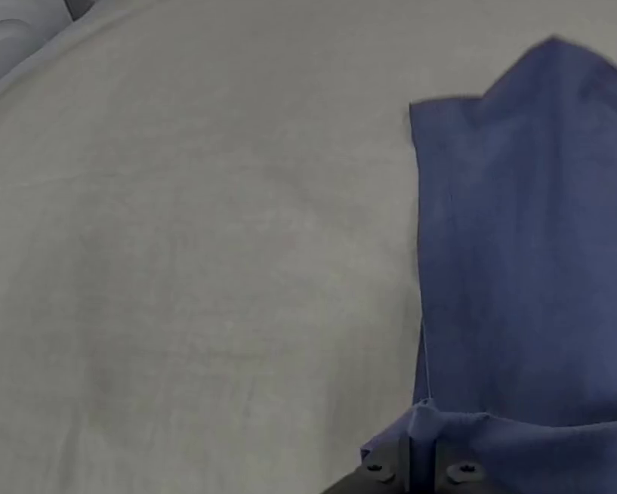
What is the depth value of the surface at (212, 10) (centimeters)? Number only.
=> 53.4
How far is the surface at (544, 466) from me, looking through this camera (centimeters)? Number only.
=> 10.8
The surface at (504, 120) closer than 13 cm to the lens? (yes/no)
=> no
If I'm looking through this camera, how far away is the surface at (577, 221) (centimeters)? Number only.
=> 16.4
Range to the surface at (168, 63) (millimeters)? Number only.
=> 437
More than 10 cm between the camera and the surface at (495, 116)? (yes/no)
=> yes
